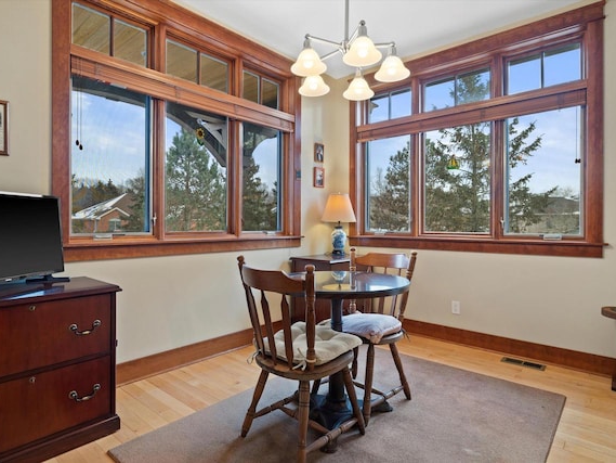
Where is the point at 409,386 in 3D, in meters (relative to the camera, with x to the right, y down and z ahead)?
(0.69, 1.05, 2.57)

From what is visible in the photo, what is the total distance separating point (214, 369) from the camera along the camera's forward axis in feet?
9.33

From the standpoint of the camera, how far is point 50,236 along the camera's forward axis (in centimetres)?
198

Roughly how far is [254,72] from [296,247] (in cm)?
178

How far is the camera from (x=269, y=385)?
8.40ft

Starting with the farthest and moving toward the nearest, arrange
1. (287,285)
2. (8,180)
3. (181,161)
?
(181,161) > (8,180) > (287,285)

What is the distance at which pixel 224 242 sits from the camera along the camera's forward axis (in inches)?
126

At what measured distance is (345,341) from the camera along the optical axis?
1918 millimetres

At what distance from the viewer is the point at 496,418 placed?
2.18m

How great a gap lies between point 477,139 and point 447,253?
1.09 metres

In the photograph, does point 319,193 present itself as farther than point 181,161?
Yes

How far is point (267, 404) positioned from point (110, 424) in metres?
0.86

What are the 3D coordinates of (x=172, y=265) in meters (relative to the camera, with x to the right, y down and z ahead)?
(-1.04, 0.26, 2.84)

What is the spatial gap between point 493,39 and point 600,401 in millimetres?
2904

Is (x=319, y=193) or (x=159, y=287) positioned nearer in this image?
(x=159, y=287)

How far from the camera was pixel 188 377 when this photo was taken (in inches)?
105

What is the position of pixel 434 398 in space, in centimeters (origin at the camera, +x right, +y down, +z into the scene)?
(80, 106, 241)

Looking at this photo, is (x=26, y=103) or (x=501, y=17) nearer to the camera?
(x=26, y=103)

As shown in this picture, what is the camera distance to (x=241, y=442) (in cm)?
188

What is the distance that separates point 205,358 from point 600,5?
402 centimetres

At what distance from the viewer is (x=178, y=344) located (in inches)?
113

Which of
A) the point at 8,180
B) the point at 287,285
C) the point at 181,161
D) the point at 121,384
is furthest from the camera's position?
the point at 181,161

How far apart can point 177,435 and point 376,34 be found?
3.46 m
